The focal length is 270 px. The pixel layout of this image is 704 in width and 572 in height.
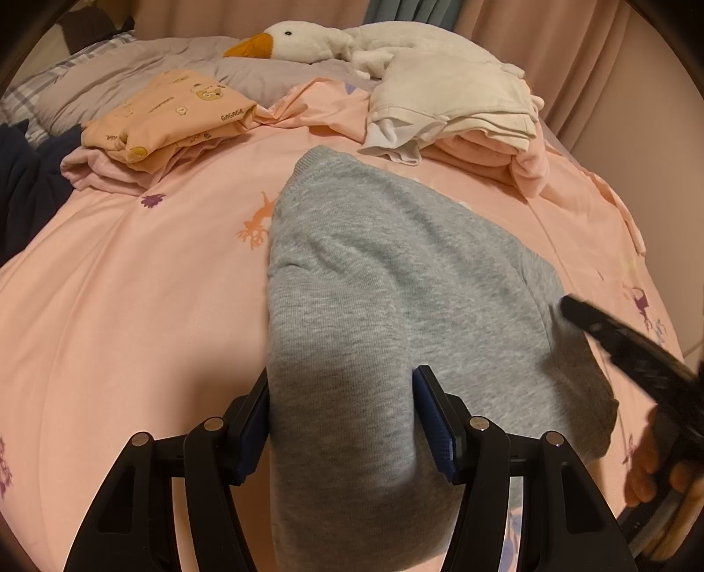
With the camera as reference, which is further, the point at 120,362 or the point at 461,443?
the point at 120,362

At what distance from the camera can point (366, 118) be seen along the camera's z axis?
1.026 feet

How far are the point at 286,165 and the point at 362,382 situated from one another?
0.240 meters

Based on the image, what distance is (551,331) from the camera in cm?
15.6

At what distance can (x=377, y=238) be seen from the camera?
5.28 inches

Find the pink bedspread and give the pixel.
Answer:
(132, 308)

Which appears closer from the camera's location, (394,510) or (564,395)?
(394,510)

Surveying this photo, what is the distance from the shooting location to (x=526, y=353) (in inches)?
5.69

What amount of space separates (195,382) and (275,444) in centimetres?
6.8

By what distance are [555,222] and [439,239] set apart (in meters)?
0.362

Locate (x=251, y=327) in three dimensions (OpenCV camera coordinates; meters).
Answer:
(-0.058, 0.014, 0.152)

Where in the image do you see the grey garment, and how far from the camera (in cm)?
(386, 272), 13.1 cm

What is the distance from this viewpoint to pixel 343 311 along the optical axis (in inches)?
4.40

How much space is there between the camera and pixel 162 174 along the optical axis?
198 millimetres

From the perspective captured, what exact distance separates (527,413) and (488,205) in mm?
274

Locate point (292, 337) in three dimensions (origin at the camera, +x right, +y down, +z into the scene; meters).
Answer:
(-0.023, 0.014, 0.106)

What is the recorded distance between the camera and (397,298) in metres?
0.130

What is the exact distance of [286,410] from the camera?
3.67 inches

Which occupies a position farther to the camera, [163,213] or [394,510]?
[163,213]
